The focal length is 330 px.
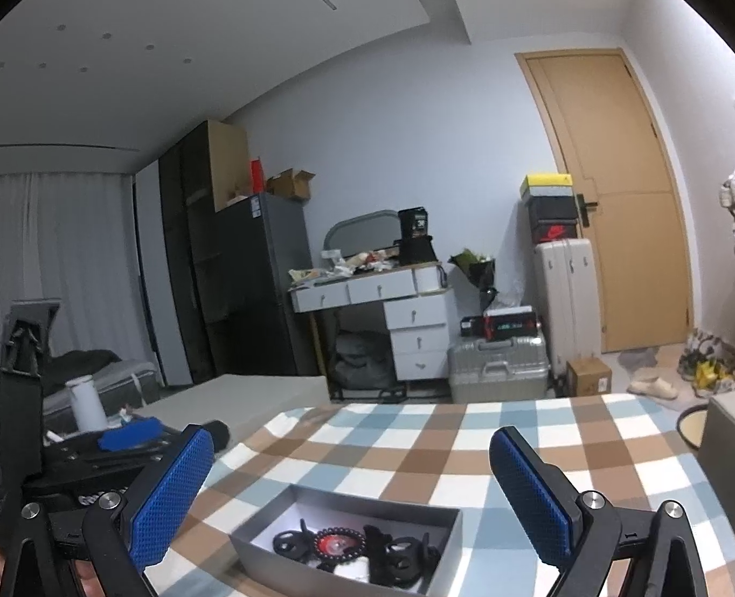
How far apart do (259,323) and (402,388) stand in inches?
41.88

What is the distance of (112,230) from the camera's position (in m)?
2.661

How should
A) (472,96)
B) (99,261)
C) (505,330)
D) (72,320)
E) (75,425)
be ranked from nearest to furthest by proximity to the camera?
(75,425), (505,330), (472,96), (72,320), (99,261)

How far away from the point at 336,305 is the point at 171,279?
5.740 feet

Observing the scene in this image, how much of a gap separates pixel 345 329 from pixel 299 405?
1738 mm

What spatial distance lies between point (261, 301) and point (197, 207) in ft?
3.494

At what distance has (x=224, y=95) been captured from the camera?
2.226 meters

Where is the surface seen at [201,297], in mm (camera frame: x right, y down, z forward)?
(-1364, -30, 2510)

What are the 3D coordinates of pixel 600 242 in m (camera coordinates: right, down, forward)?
(1.476, -0.394, 1.715)

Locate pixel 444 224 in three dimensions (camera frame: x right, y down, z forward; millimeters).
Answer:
(502, -489, 2105)

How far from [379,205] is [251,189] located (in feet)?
3.625

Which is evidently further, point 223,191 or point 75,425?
point 223,191

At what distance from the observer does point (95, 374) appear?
5.017ft

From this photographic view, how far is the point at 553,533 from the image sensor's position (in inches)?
2.24

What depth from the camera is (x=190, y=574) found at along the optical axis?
213 mm

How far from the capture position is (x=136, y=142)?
2321 millimetres

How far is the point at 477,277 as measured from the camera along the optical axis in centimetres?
185.8

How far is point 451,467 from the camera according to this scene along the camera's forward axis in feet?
1.255

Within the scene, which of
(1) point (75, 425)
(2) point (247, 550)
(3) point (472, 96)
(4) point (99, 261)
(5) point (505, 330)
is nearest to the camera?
(2) point (247, 550)

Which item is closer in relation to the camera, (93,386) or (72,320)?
(93,386)

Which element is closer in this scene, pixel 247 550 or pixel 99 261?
pixel 247 550

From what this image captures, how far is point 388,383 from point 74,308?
295.8cm

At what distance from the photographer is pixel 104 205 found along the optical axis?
2582 millimetres
